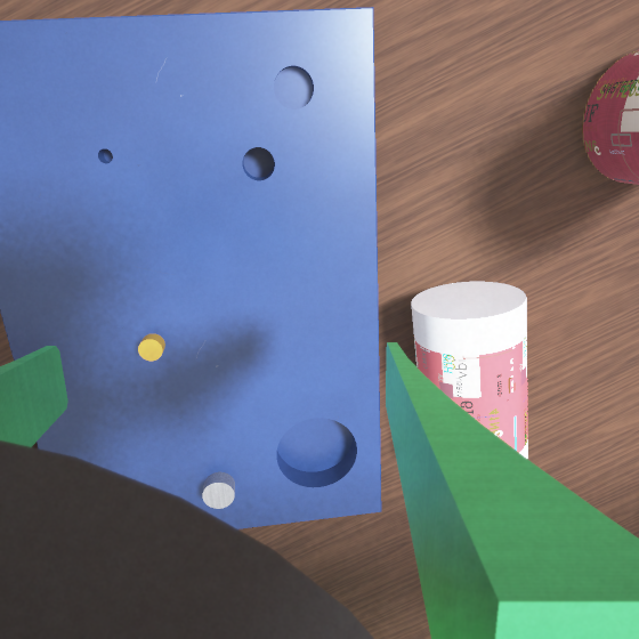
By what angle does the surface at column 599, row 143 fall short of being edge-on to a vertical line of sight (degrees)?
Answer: 0
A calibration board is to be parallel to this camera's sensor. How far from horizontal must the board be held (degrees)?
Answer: 20
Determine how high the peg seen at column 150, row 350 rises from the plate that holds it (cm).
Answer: 0.6
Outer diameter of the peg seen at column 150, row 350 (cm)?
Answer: 0.9
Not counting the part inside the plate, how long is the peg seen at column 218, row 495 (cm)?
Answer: 0.8
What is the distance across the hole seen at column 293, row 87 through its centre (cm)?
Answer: 1.4
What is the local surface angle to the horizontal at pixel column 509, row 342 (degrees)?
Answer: 21
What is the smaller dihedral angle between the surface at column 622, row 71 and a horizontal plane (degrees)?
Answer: 90
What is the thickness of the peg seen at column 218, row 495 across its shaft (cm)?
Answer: 1.4
